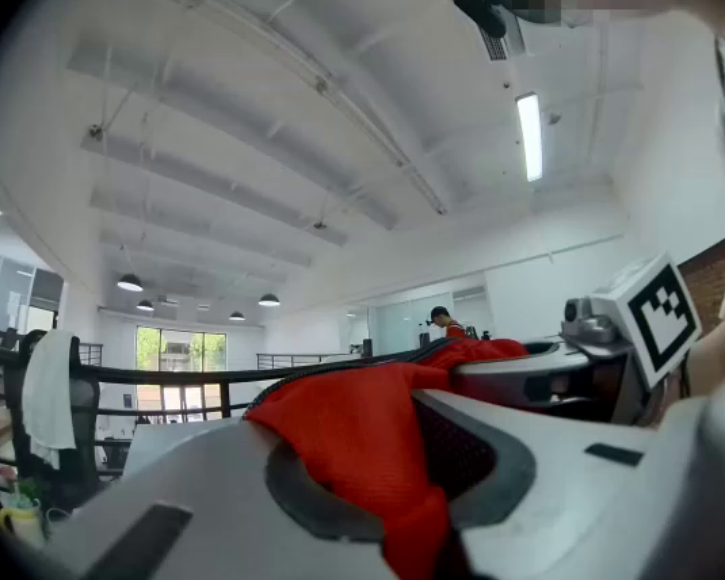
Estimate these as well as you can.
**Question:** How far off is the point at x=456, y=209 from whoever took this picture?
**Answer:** Approx. 3.40 meters.

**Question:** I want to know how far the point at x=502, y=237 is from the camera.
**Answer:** Approx. 2.85 meters.

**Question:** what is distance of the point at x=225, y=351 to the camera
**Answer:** Approx. 7.38 meters.

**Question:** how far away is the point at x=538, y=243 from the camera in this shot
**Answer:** Approx. 2.45 meters.

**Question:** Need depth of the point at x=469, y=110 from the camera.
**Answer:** Approx. 1.73 meters.

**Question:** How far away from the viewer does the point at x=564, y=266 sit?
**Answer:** Approx. 2.18 meters.

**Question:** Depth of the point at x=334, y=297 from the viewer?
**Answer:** Approx. 5.30 meters.

